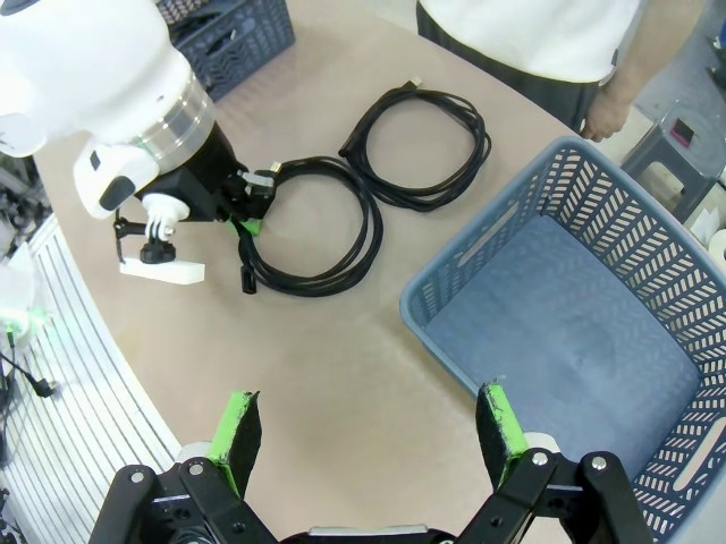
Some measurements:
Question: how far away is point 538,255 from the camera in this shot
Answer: 409 mm from the camera.

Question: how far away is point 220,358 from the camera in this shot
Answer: 428 mm from the camera.

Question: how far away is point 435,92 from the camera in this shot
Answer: 478 mm from the camera.

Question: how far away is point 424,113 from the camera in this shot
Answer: 485 mm from the camera.

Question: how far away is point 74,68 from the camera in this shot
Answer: 162 mm from the camera.

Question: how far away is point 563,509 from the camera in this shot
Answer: 85 mm from the camera.

